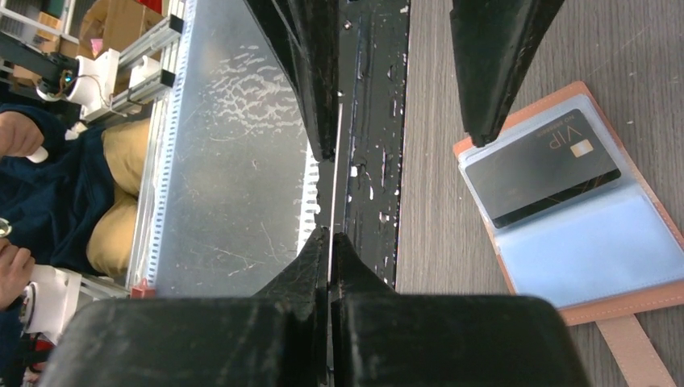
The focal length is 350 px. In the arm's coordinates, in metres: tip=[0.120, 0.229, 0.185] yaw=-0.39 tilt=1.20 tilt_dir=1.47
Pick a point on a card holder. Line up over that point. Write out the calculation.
Card holder: at (596, 249)
Spot straight below the gripper: (459, 258)
Offset right in the picture ≈ 0.094 m
Offset up in the picture ≈ 0.002 m
Picture right, in the arm's axes = (cos(yaw), sin(yaw)) = (cos(-0.39), sin(-0.39)) = (0.925, -0.380)
Picture up, in the arm's axes = (-sin(yaw), cos(yaw)) = (0.380, 0.925)
Move = offset right × picture right + offset up × picture up = 0.094 × (0.925, -0.380) + 0.002 × (0.380, 0.925) = (0.088, -0.034) m
Goal = tip + move = (0.120, 0.229) + (0.088, -0.034) = (0.208, 0.195) m
Distance to move = √(0.088² + (-0.034)²) = 0.094 m
Lined up before moving (within 0.02 m)? 0.094 ≥ 0.02, so no
